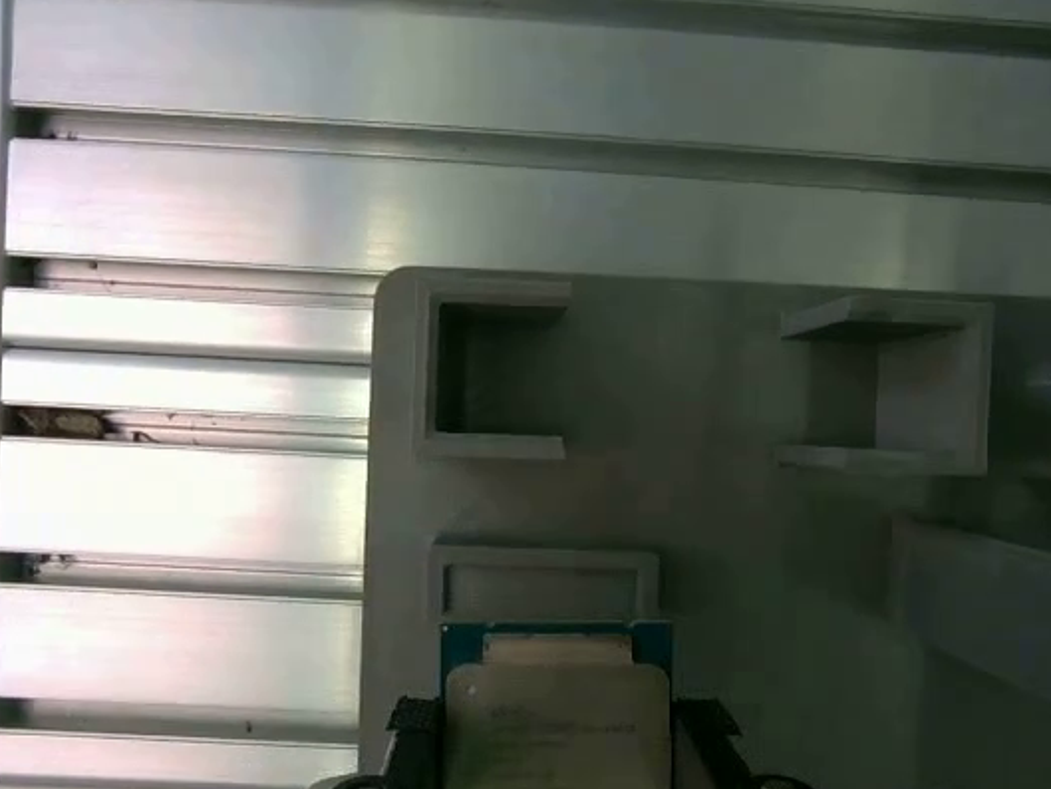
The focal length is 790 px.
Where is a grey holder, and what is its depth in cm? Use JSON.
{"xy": [900, 366], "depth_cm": 19.7}
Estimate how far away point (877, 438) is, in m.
0.209
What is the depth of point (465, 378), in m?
0.205
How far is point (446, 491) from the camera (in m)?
0.207
